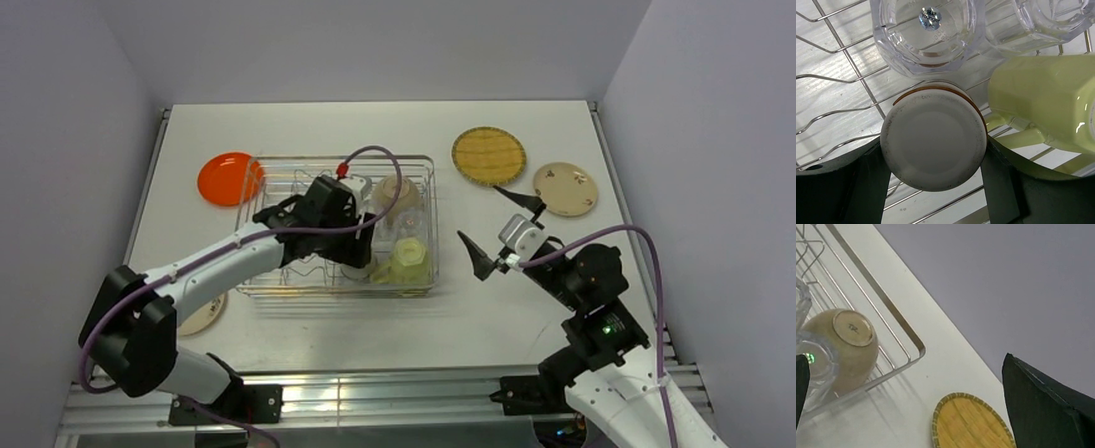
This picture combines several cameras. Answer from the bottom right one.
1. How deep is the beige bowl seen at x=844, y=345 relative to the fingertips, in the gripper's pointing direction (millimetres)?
Roughly 164 millimetres ahead of the tips.
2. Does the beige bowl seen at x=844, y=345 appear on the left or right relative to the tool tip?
It's left for the beige bowl seen at x=844, y=345.
